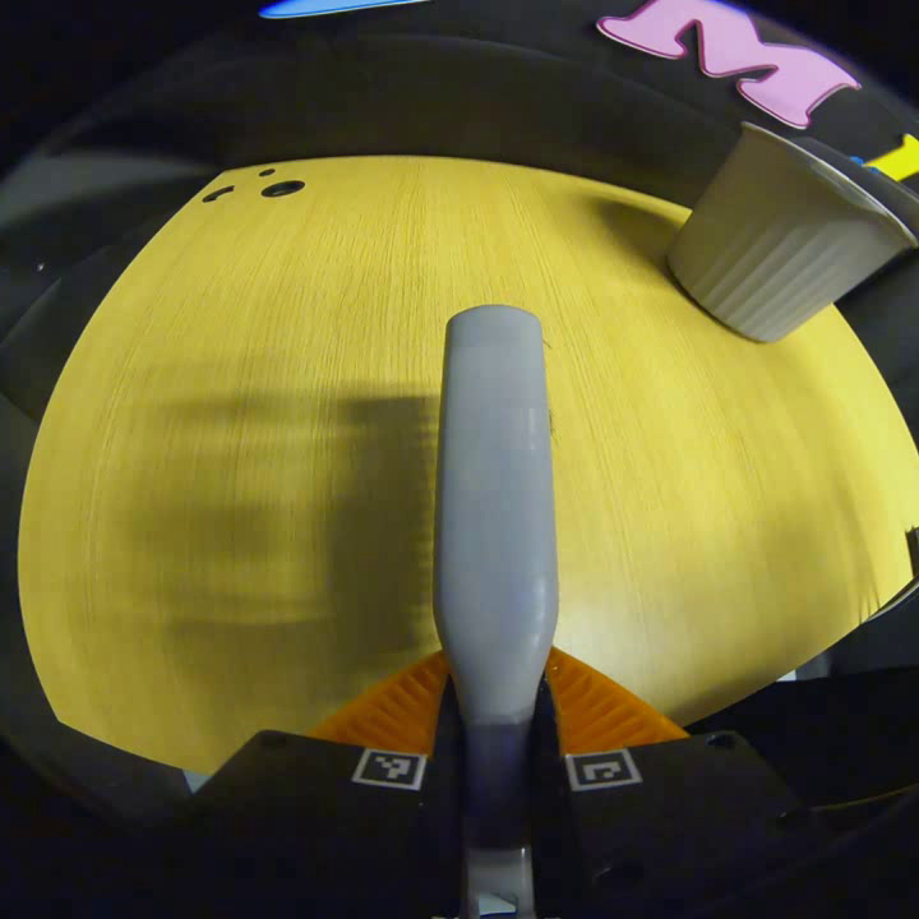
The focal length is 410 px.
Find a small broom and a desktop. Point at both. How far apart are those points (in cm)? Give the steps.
Small broom: pixel (494, 511), depth ≈ 11.1 cm
Desktop: pixel (258, 383), depth ≈ 24.6 cm
Gap across the image ≈ 18.6 cm
Depth gap = 24.6 - 11.1 = 13.5 cm
Total distance = sqrt(gap across the image^2 + depth gap^2) = sqrt(18.6^2 + 13.5^2) = 23.0 cm
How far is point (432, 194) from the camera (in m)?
0.381
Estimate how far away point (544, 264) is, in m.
0.360
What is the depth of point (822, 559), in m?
0.299
